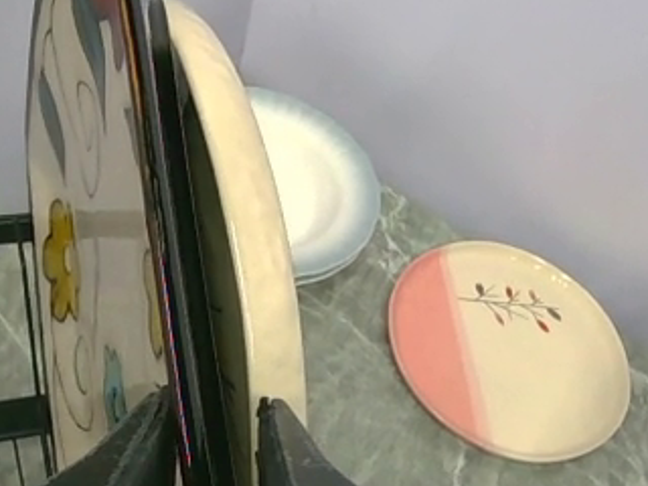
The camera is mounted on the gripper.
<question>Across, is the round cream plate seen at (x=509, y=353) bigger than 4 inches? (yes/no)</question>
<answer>Yes.</answer>
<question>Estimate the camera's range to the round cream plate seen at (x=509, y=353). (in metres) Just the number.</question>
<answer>0.655</answer>
